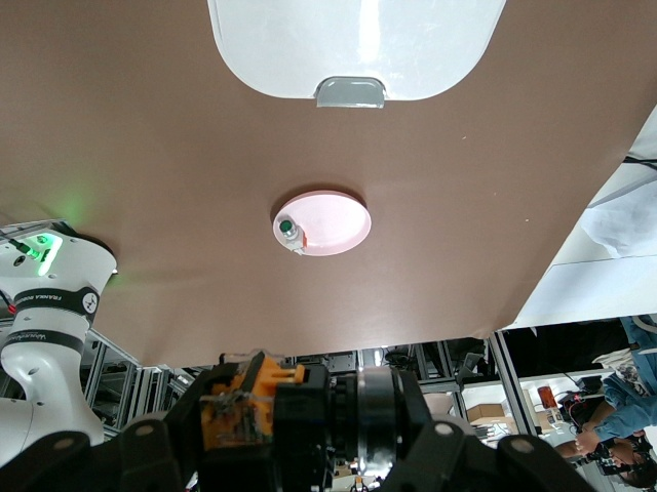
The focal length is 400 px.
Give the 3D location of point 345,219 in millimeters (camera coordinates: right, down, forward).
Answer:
(25, -57, 741)

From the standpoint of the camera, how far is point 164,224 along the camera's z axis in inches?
28.79

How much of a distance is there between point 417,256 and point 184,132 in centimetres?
54.0

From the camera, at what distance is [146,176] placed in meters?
0.634

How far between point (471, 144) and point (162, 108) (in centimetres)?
46.0

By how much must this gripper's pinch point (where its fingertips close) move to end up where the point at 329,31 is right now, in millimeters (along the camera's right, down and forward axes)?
(8, -241, 157)

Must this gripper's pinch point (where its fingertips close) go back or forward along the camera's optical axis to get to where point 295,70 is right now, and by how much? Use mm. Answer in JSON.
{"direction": "forward", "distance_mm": 184}

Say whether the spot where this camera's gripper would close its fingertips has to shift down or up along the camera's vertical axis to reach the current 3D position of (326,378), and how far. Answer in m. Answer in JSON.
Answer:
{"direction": "up", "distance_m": 0.018}

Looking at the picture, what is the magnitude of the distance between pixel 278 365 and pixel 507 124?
586 millimetres

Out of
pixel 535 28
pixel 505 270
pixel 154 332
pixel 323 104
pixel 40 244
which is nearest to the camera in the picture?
pixel 323 104

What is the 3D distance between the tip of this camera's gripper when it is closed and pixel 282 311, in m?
0.893

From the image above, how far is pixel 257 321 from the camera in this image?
108.5 centimetres

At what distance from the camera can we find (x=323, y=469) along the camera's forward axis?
12.5 cm

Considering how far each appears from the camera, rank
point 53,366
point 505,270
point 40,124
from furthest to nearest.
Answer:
point 505,270 → point 53,366 → point 40,124

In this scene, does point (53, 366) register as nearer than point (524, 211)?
Yes

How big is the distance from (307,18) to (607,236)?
0.850 metres

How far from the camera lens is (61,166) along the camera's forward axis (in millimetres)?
604

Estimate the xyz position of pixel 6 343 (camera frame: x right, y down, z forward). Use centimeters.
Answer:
(-52.2, 15.0, 63.3)

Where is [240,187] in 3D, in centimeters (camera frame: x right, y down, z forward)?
(-15.3, -10.6, 66.6)

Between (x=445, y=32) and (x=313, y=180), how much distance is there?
1.199 feet

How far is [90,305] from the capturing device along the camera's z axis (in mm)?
728

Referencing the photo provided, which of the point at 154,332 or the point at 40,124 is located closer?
the point at 40,124

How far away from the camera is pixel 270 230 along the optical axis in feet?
2.520

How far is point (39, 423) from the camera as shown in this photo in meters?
0.601

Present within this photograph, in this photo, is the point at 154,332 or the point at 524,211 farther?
the point at 154,332

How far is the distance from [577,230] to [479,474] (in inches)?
35.70

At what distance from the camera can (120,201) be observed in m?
0.673
